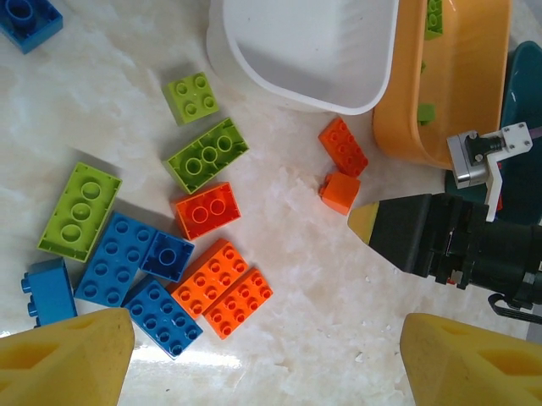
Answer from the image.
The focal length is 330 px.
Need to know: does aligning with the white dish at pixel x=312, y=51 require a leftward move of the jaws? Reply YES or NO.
NO.
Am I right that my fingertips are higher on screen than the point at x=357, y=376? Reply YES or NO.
YES.
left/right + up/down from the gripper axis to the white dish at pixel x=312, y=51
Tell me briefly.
The gripper should go 4.4 cm right and 6.6 cm up.
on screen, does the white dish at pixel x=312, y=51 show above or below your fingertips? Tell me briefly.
In the photo, the white dish at pixel x=312, y=51 is above the fingertips.
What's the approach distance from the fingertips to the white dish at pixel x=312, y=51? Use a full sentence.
The remaining forward travel before the fingers are even with the white dish at pixel x=312, y=51 is 29.5 cm.
